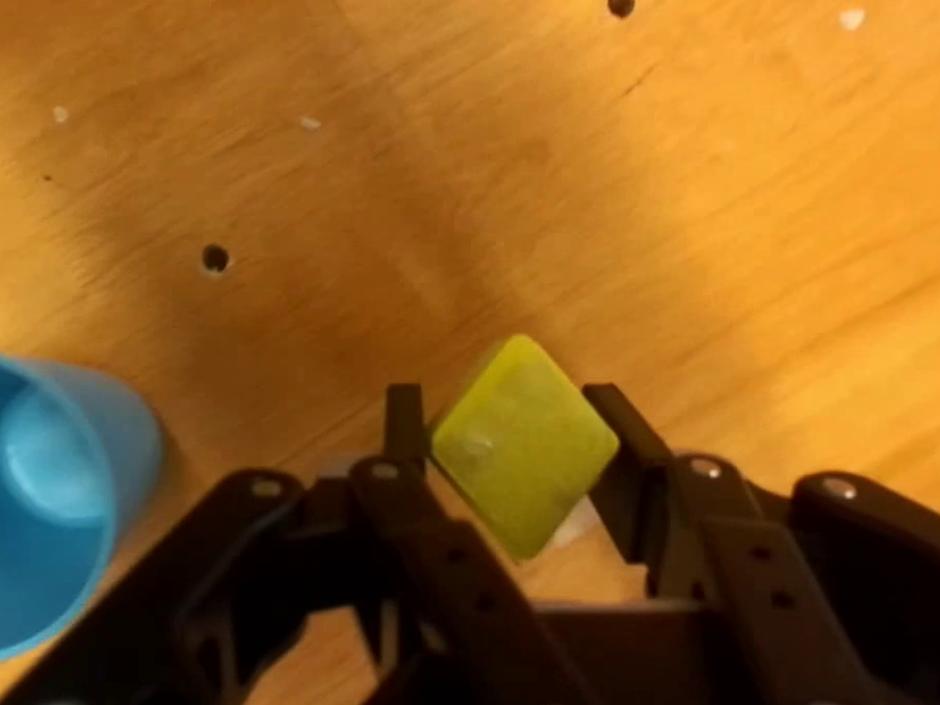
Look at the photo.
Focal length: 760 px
How wide does the yellow-green block measure? About 0.031 m.
camera to the yellow-green block distance pls About 0.151 m.
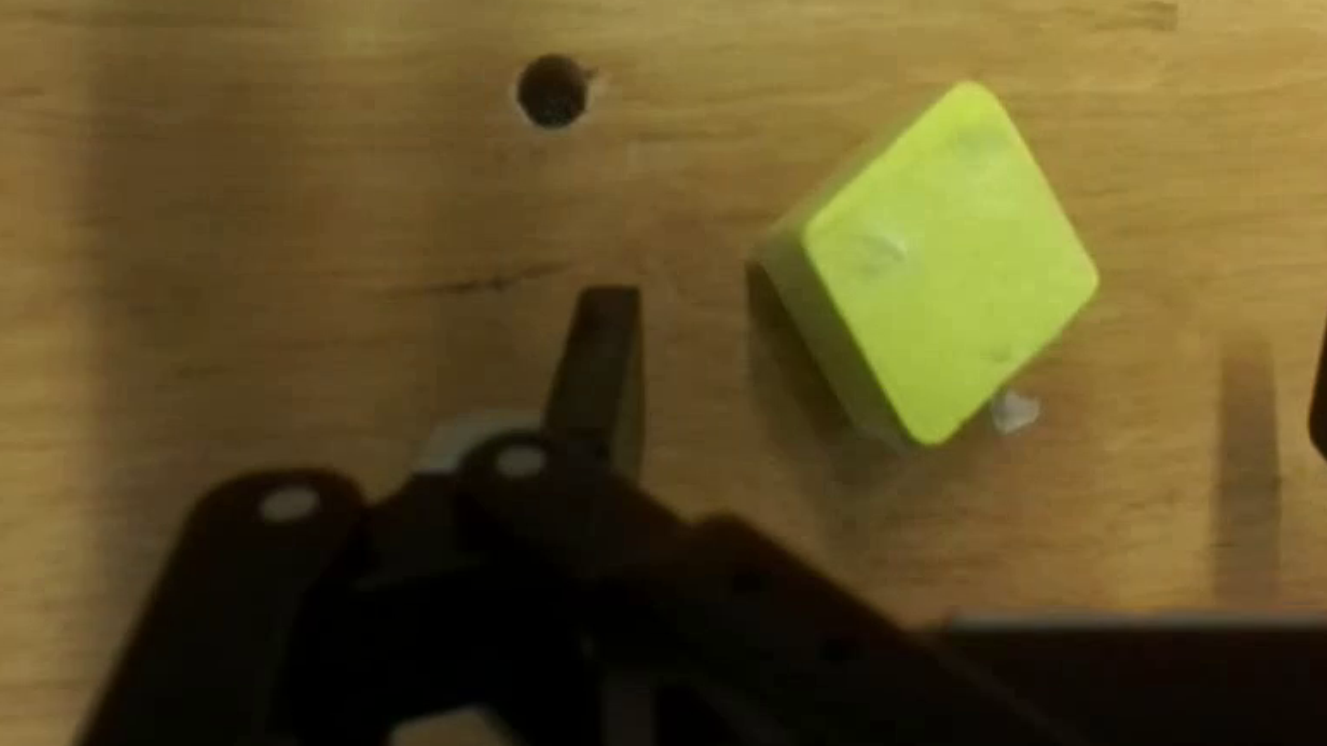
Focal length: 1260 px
camera to the yellow-green block distance pls About 0.152 m.
